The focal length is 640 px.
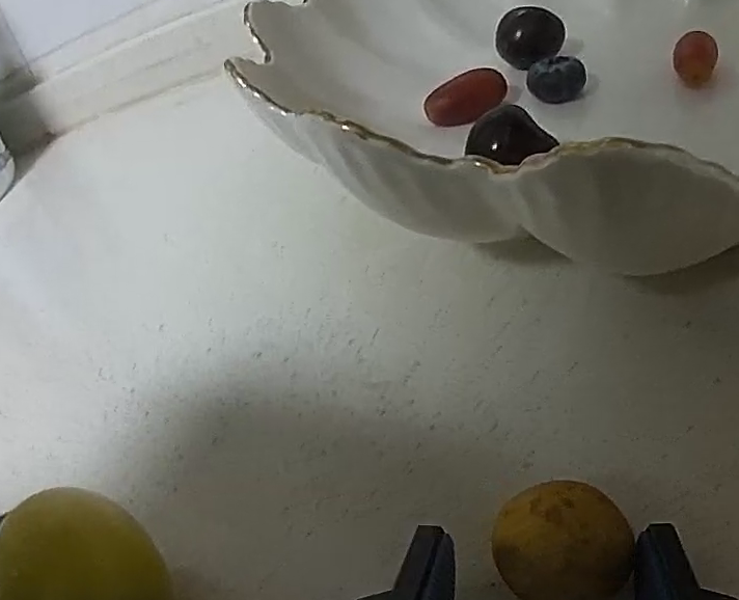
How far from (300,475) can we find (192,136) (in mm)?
238

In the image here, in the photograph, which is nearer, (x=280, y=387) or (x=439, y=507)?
(x=439, y=507)

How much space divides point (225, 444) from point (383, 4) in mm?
202

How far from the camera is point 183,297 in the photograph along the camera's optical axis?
0.23 meters

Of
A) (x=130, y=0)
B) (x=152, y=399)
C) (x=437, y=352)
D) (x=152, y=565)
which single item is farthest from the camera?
(x=130, y=0)

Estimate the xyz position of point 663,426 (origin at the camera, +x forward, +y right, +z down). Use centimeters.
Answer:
(13.3, 6.7, 2.9)

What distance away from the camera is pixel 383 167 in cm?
13.3

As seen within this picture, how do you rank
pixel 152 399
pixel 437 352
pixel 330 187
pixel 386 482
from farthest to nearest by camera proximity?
pixel 330 187 > pixel 152 399 > pixel 437 352 > pixel 386 482

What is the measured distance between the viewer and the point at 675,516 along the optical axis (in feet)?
0.39

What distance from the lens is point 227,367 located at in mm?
197

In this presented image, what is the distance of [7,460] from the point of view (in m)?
0.21

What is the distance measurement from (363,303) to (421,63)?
128 millimetres

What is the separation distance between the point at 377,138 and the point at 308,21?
14.5cm

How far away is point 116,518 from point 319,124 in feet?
0.31

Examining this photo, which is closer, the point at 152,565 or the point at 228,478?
the point at 152,565

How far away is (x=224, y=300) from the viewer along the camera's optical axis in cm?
22.1

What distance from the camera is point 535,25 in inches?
9.41

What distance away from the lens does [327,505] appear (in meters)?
0.15

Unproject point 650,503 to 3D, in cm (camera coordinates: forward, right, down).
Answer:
(12.2, 5.9, 4.4)

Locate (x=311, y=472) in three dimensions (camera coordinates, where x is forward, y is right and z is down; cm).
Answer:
(15.9, -1.6, 4.3)

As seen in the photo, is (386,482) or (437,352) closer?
(386,482)

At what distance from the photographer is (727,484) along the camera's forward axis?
0.386ft

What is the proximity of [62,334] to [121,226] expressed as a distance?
0.07 m
